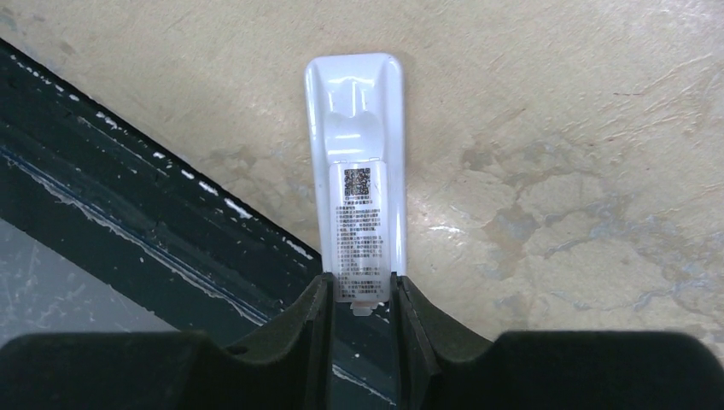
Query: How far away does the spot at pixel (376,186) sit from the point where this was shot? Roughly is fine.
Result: Roughly 14 cm
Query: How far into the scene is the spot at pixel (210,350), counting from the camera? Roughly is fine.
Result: Roughly 4 cm
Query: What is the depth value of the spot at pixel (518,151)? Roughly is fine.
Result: Roughly 20 cm
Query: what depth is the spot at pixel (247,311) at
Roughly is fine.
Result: Roughly 25 cm
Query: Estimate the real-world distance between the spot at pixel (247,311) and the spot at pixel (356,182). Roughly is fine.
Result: Roughly 16 cm
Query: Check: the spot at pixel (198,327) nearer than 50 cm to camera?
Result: Yes
